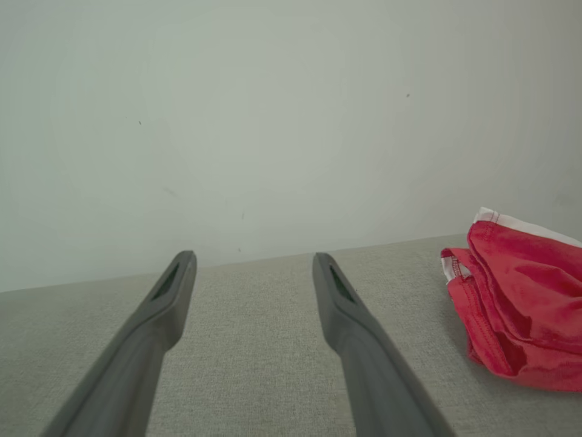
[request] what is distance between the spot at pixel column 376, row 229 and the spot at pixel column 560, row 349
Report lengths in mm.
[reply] 522 mm
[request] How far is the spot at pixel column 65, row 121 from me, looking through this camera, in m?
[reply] 0.624 m
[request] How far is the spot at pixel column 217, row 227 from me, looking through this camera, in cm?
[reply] 70.6 cm
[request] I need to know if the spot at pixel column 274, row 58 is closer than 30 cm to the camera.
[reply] Nope
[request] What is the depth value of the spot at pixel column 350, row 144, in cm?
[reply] 65.6 cm
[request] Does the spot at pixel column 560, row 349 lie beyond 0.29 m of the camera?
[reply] Nope
